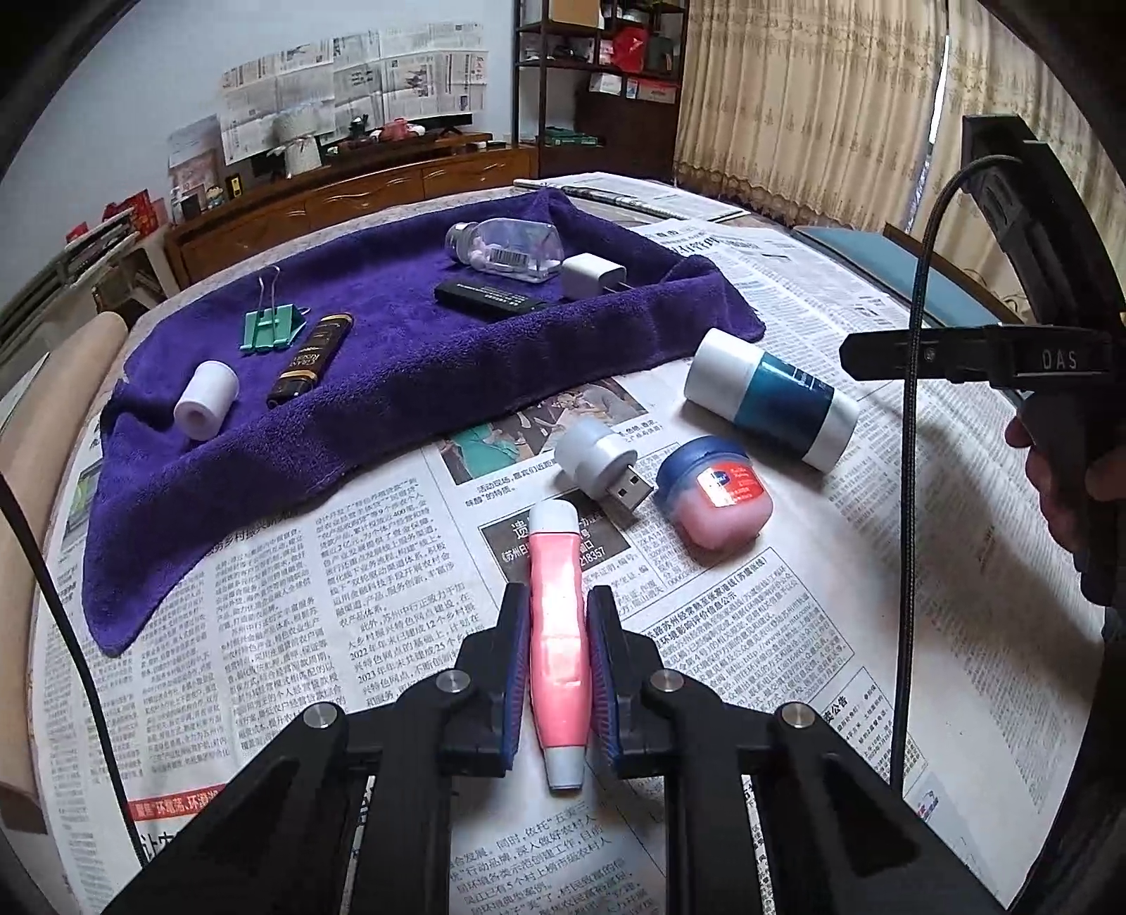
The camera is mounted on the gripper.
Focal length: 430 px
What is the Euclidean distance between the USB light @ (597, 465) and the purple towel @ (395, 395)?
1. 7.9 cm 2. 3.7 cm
1

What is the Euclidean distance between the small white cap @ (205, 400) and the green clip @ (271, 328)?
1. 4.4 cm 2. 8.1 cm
2

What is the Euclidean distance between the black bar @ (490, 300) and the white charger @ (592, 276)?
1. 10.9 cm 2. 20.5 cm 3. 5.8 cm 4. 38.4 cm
3

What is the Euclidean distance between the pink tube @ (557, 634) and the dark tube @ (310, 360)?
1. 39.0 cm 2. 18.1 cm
2

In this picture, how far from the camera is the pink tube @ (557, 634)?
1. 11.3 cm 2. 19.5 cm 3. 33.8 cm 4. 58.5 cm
1

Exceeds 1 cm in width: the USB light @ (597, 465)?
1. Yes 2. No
1

